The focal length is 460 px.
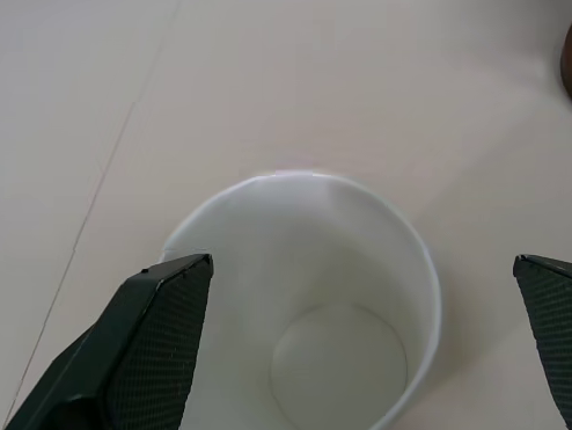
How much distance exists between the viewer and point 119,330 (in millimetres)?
66

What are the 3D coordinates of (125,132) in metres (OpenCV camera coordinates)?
(-0.098, -0.050, 0.287)

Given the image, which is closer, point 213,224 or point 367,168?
point 213,224

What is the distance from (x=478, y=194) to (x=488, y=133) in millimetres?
34

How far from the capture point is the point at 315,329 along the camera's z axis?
189 mm

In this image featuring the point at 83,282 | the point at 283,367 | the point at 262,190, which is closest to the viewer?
the point at 262,190

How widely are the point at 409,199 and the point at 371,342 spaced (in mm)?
70

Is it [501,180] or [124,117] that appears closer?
[501,180]

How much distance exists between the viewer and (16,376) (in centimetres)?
22.7

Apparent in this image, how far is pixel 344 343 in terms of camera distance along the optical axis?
182 mm

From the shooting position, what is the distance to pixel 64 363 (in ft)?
0.21

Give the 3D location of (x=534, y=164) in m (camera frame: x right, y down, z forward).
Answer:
(0.114, -0.023, 0.203)

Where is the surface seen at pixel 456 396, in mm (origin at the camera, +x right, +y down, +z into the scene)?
(61, 65, 156)

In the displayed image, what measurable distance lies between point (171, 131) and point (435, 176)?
155 mm

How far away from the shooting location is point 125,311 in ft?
0.23

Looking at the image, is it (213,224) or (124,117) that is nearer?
(213,224)

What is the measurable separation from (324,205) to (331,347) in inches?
2.83

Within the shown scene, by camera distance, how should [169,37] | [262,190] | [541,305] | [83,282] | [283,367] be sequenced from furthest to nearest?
[169,37]
[83,282]
[283,367]
[262,190]
[541,305]

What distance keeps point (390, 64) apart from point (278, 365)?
0.17 meters

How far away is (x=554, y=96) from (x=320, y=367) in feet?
0.56

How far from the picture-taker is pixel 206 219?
13.3 centimetres

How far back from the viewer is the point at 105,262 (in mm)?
244

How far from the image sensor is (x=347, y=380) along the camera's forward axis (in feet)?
0.57
